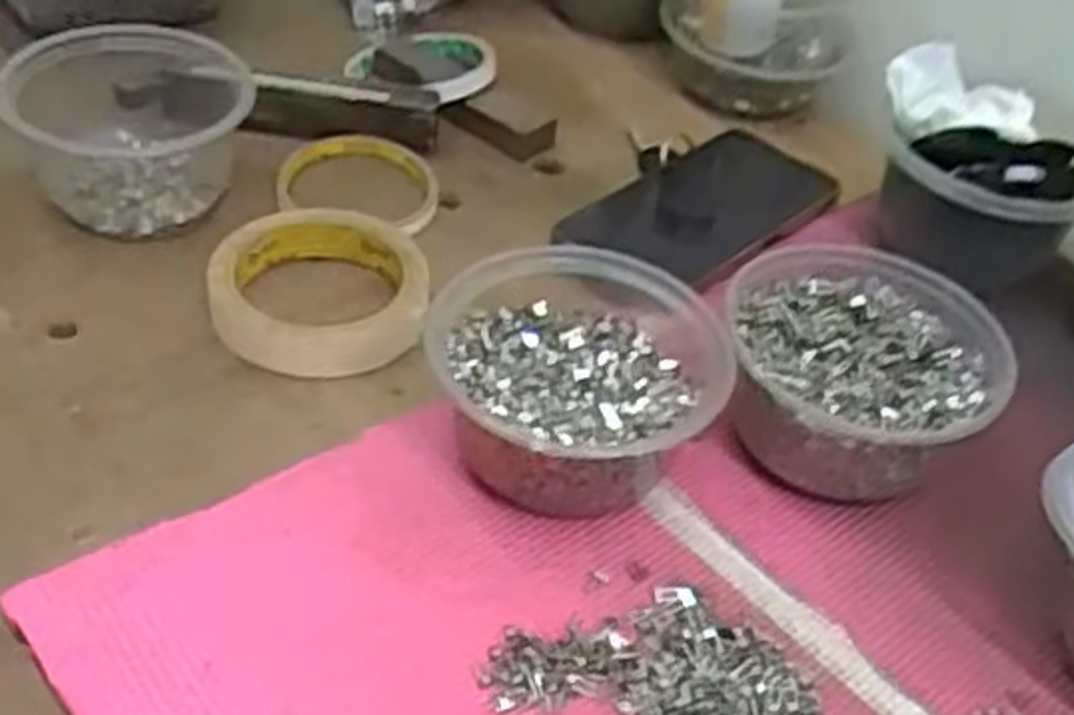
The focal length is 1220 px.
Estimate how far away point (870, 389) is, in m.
0.48
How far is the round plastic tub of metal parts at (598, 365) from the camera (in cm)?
48.9
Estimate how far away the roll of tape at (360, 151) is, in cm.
64.4
